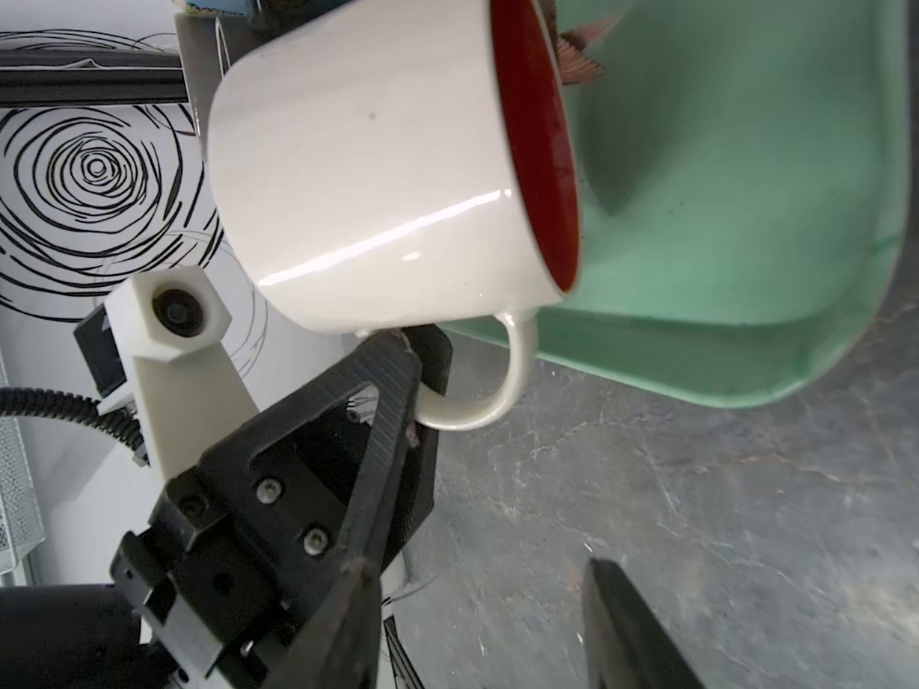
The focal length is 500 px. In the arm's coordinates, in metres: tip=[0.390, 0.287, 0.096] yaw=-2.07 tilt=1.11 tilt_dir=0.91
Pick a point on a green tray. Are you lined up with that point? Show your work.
Green tray: pixel (749, 166)
Where the gripper would land if lowered straight down: (773, 463)
Gap right in the image ~ -0.015 m
Gap up in the image ~ 0.069 m
Image right, in the arm's axes = (cos(yaw), sin(yaw)) = (cos(-2.07), sin(-2.07)) = (-0.479, -0.878)
Image up, in the arm's axes = (-sin(yaw), cos(yaw)) = (0.878, -0.479)
Move = gap right * image right + gap up * image up = -0.015 * (-0.479, -0.878) + 0.069 * (0.878, -0.479) = (0.068, -0.020) m
New position = tip + move = (0.390, 0.287) + (0.068, -0.020) = (0.458, 0.267) m
Length of the move = sqrt(0.068**2 + (-0.020)**2) = 0.071 m
Lined up (within 0.02 m)? 0.071 >= 0.02, so no
